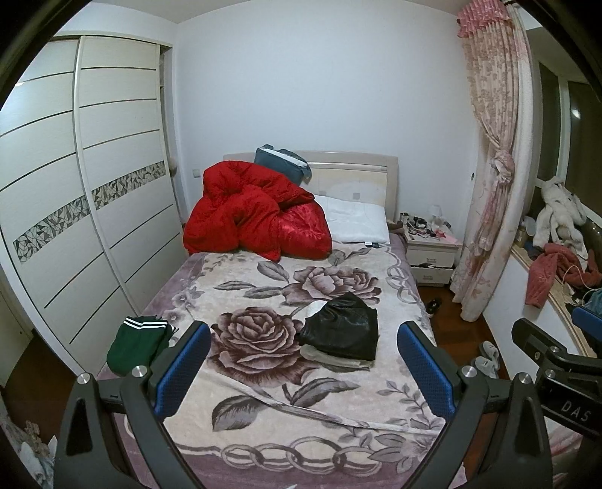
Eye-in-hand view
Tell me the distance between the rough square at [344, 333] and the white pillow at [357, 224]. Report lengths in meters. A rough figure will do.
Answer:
1.0m
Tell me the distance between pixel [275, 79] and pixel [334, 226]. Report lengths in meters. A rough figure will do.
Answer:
1.3m
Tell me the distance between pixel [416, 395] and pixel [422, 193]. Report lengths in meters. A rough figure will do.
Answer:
1.6m
